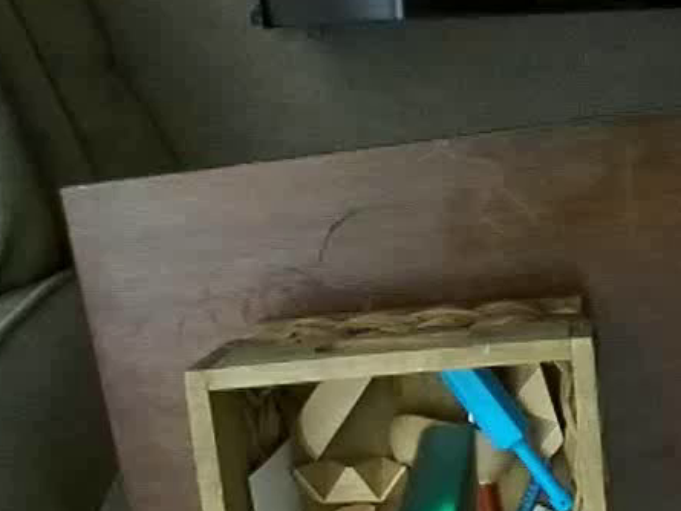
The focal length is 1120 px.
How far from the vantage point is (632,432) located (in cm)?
62.0

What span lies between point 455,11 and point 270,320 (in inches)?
20.00

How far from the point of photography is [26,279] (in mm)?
914

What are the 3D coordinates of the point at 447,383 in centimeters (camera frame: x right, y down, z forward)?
(6.0, 7.2, 62.8)

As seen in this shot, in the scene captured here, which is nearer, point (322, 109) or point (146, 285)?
point (146, 285)

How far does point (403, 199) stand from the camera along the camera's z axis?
63.2 cm

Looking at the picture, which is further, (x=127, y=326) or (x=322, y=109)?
(x=322, y=109)

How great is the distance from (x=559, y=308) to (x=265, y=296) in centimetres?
16.8

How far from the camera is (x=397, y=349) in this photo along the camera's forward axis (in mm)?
548

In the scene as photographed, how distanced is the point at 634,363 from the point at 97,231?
314 mm

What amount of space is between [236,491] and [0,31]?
529 millimetres

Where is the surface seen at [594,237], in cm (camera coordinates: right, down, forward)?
(13.9, -1.0, 60.9)

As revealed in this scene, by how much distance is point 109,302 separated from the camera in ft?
2.240

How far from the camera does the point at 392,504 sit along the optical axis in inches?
25.60

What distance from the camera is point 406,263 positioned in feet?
2.087

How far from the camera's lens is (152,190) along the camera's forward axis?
67.0cm

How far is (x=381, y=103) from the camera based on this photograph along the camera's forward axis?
1.188 m

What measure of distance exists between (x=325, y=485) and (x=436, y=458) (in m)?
0.525

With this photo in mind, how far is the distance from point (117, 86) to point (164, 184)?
51.9 centimetres

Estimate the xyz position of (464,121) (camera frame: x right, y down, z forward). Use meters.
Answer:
(0.129, -0.139, 1.173)
